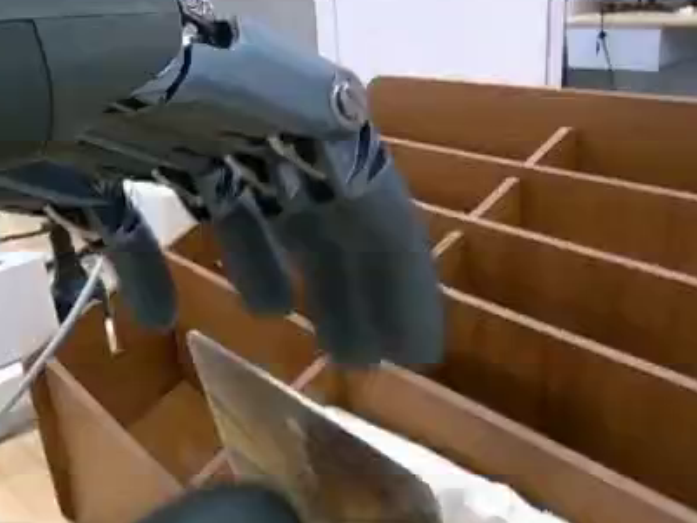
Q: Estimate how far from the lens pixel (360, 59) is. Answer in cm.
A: Around 40.7 cm
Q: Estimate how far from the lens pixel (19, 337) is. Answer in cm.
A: Around 31.7 cm
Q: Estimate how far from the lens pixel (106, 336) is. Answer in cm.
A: Around 25.1 cm
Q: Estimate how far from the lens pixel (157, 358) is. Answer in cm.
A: Around 26.5 cm
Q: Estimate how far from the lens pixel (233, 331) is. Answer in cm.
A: Around 23.7 cm
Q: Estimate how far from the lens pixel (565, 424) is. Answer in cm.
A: Around 16.7 cm
